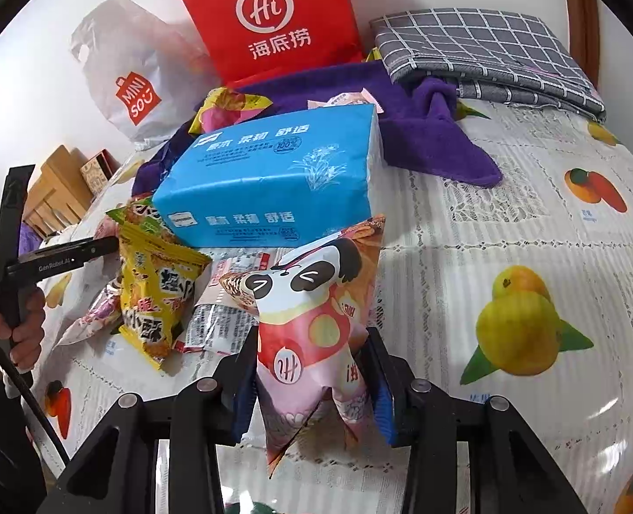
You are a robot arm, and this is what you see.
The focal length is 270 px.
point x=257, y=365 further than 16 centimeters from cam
nope
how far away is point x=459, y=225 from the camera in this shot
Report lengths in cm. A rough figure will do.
16 centimeters
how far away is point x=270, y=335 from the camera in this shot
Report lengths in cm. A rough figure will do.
8 centimeters
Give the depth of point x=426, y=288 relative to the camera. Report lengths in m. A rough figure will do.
0.14 meters
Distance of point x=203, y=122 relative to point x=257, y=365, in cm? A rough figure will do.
31 centimeters
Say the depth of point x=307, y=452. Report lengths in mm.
100 millimeters
